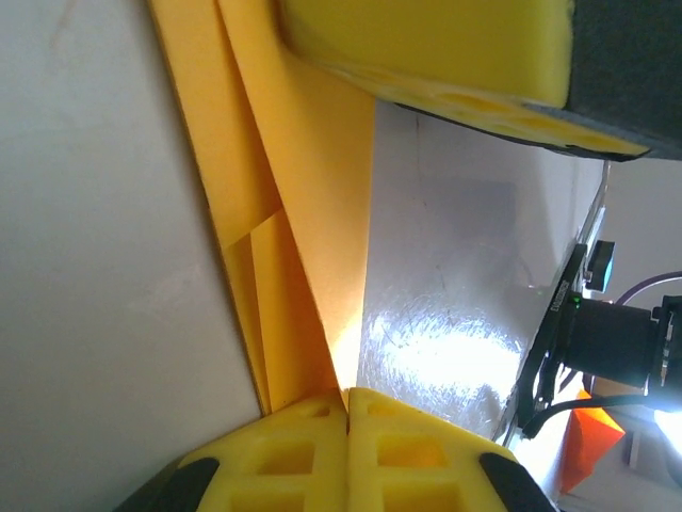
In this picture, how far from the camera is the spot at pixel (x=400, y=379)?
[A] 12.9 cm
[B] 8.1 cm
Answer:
[A]
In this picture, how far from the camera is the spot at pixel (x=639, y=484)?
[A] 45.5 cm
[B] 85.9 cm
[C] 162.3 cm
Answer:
[C]
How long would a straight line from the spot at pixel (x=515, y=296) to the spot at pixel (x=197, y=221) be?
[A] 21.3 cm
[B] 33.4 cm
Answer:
[A]
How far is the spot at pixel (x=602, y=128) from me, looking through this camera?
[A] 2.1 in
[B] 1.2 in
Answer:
[A]
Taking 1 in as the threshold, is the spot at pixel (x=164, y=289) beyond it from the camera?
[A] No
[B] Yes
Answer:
[B]
